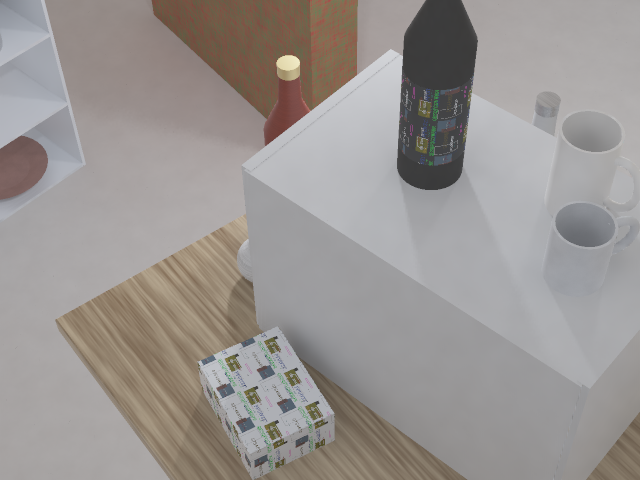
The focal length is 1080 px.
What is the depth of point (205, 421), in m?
1.39
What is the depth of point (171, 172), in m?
3.00
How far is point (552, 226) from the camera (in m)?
1.09
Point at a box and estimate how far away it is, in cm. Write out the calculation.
Pixel: (266, 402)
Endpoints: (236, 345), (299, 457)
Apparent span = √((299 − 236)² + (457 − 345)²) = 129 px
Real span ≈ 16.3 cm
Depth = focal length × real span / apparent span = 1080 × 16.3 / 129 = 136.5 cm
